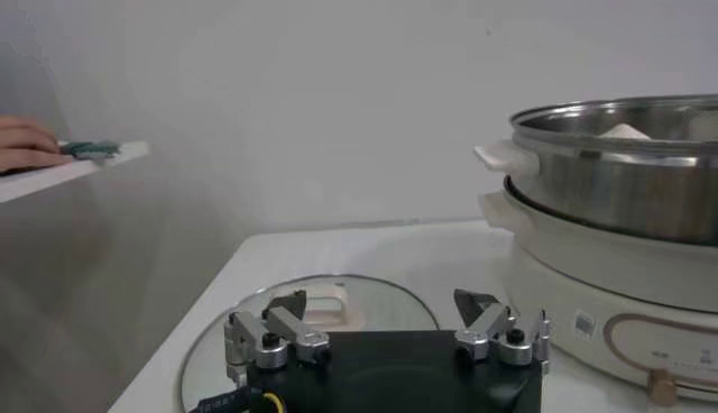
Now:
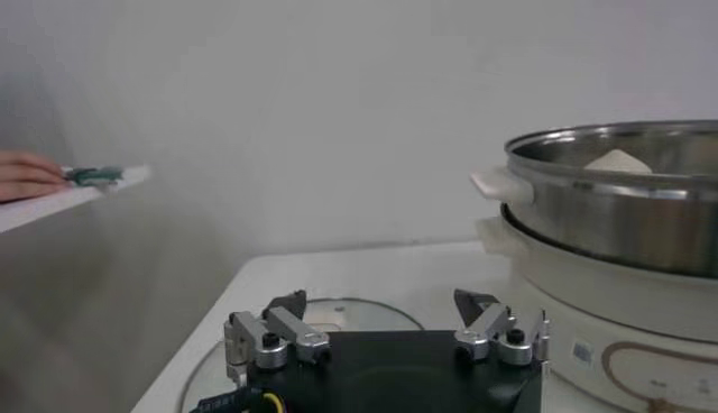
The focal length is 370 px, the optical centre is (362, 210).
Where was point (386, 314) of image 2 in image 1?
[388, 292]
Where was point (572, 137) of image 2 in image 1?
[578, 112]
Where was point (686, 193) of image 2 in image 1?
[695, 160]
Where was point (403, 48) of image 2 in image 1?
[406, 21]
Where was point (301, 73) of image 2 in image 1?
[301, 46]
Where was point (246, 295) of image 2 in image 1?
[245, 275]
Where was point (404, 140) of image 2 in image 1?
[406, 117]
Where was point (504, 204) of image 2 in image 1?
[507, 177]
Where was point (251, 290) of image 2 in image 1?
[251, 266]
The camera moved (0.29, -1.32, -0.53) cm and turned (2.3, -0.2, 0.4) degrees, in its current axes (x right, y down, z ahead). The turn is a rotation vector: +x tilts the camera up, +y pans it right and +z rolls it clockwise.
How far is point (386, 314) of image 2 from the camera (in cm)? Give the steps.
Same point in image 1: (388, 292)
Lens distortion: small
With the camera's turn undone = (388, 292) rotated by (-2.3, 0.2, -0.4) degrees = (390, 308)
Disparity in y = 308 - 314 = -6 px, too small to triangulate
Estimated depth ≈ 49.0 cm
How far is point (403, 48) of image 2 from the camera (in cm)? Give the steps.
Same point in image 1: (406, 21)
Lens distortion: small
With the camera's turn undone = (406, 21) rotated by (-2.3, 0.2, -0.4) degrees = (405, 39)
Disparity in y = 39 - 48 = -9 px, too small to triangulate
Estimated depth ≈ 60.7 cm
